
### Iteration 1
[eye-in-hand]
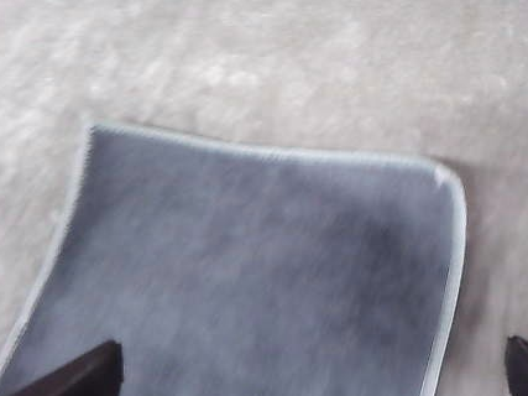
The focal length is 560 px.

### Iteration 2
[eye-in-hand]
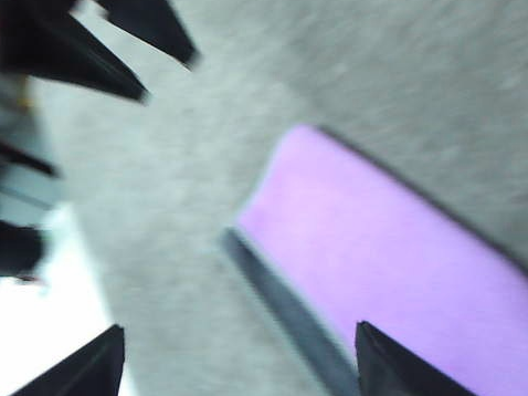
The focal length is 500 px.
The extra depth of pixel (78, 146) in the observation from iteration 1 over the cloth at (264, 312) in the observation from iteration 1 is 5 inches.
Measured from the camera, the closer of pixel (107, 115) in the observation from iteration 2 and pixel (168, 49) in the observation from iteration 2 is pixel (168, 49) in the observation from iteration 2.
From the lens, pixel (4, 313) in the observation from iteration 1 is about 14 inches away.
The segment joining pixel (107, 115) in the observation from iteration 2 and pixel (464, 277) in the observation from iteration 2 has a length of 19 inches.
